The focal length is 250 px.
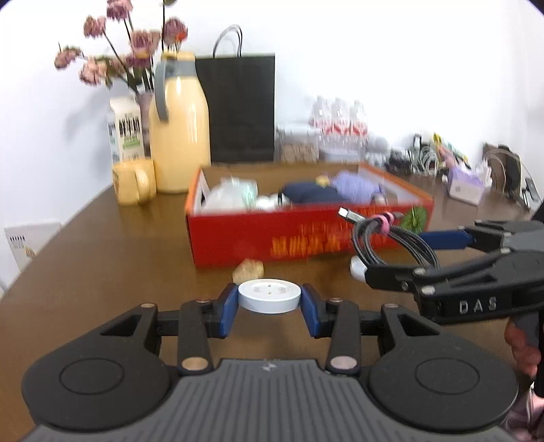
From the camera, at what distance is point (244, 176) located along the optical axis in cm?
46.7

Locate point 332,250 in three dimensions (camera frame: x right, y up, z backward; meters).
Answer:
(0.075, -0.028, -0.301)

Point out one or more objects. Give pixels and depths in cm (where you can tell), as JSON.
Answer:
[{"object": "brown table", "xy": [102, 258], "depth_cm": 29.2}, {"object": "cable", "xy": [391, 240]}, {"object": "red box", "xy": [289, 235], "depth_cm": 27.6}, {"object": "white round puck", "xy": [269, 298], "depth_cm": 12.9}]

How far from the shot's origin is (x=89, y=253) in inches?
11.84

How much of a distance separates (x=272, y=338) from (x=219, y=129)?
56.8 cm

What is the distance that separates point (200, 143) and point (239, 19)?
45.2cm

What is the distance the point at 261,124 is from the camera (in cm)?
62.9

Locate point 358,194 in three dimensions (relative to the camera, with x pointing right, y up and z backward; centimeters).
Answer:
(12.5, 4.7, -34.6)

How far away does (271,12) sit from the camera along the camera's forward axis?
22.45 inches

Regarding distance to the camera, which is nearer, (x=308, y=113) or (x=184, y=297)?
(x=184, y=297)

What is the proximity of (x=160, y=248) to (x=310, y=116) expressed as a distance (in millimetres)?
631

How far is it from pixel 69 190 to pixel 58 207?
10.0cm

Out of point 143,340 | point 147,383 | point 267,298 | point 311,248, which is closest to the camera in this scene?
point 147,383

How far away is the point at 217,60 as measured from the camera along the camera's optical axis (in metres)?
0.547

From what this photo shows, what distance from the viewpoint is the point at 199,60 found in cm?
54.1

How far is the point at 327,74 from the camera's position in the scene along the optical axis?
2.259ft

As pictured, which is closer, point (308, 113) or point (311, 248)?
point (311, 248)

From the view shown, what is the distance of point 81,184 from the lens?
706mm
